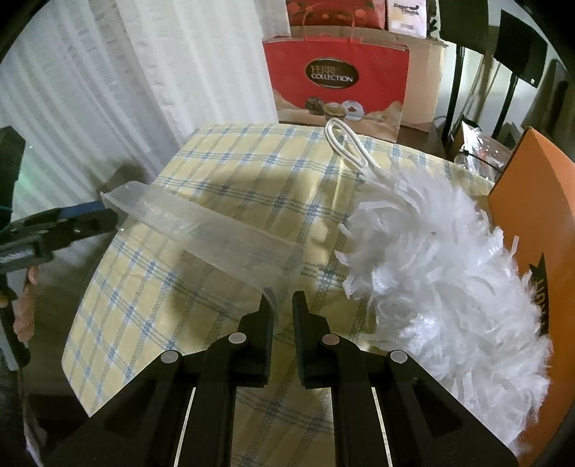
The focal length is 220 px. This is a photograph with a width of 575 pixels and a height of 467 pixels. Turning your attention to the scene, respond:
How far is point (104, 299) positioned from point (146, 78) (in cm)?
26.9

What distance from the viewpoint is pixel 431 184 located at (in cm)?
8.0

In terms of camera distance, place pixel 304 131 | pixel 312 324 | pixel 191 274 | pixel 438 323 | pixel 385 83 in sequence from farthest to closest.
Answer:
pixel 385 83 > pixel 304 131 > pixel 191 274 > pixel 312 324 > pixel 438 323

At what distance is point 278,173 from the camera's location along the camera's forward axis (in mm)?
194

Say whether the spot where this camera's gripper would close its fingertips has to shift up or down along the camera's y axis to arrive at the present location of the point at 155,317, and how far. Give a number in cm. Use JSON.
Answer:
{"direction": "down", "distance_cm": 2.6}

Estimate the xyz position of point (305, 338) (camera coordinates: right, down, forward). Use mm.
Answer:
(9, 38, 78)

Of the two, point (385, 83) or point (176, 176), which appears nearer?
point (176, 176)

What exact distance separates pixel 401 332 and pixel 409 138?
545 mm

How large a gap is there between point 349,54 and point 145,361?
1.790ft

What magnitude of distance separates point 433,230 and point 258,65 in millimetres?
404

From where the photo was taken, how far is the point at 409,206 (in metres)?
0.083

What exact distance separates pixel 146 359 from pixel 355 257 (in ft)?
0.544

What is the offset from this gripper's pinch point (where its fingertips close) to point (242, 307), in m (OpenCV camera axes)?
(-0.027, 0.009, 0.011)

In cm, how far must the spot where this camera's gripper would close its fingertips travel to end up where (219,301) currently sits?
4.8

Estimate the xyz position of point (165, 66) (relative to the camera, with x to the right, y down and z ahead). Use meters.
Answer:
(-0.146, -0.215, 0.185)

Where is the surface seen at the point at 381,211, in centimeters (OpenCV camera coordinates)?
(4.6, -1.2, 9.4)

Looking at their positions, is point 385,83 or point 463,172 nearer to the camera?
point 463,172

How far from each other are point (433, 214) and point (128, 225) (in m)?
0.266

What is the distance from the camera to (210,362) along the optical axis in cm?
6.3

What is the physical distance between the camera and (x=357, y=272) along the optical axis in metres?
0.103

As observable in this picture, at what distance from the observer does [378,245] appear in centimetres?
9.4

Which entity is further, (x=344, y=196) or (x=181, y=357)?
(x=344, y=196)

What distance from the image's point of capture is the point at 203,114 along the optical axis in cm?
28.2

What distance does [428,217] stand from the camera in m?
0.075

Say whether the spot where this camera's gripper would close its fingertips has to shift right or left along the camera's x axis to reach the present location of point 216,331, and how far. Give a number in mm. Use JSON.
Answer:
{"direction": "left", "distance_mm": 45}

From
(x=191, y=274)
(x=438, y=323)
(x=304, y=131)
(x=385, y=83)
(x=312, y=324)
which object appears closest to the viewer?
(x=438, y=323)

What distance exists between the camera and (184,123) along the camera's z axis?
0.264 m
